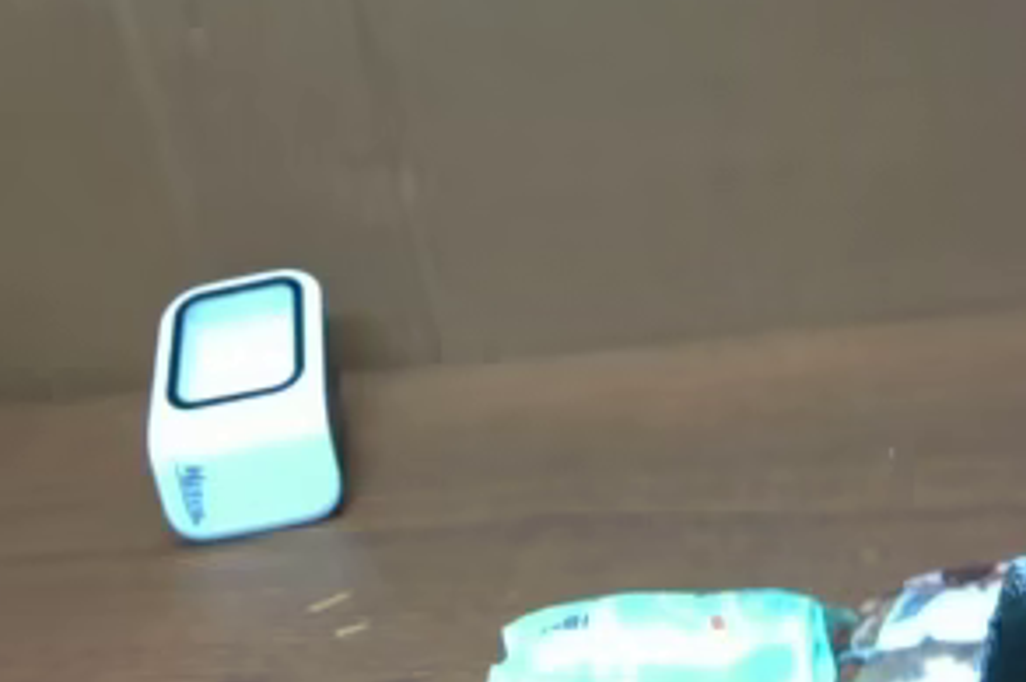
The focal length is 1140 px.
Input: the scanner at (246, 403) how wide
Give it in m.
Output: 0.092 m
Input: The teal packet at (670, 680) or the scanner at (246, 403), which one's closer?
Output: the teal packet
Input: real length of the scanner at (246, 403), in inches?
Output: 5.5 in
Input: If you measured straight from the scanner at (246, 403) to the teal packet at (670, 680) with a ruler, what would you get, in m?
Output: 0.253 m
